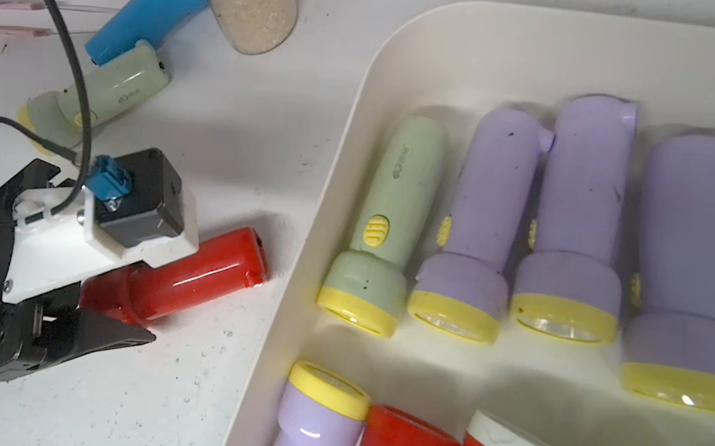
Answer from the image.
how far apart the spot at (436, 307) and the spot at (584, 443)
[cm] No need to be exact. roughly 10cm
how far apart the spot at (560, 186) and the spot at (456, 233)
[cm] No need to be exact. roughly 6cm
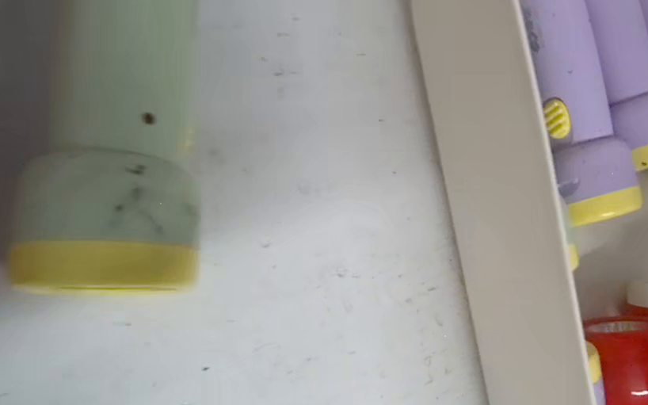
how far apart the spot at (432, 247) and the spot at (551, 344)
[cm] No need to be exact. roughly 7cm
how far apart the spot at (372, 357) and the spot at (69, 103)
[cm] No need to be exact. roughly 13cm
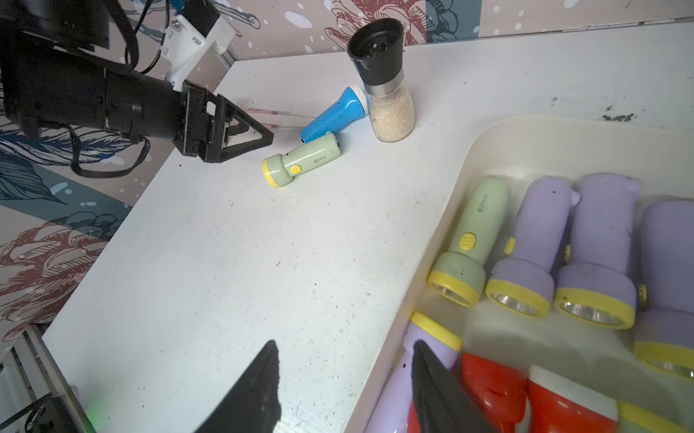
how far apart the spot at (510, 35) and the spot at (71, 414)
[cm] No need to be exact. roughly 87cm
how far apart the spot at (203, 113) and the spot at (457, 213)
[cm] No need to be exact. roughly 28cm
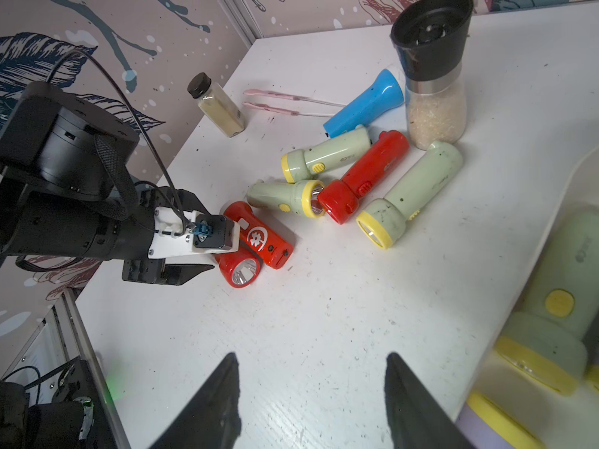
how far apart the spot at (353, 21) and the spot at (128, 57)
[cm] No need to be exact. roughly 47cm
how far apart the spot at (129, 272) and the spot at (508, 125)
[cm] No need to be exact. roughly 45cm
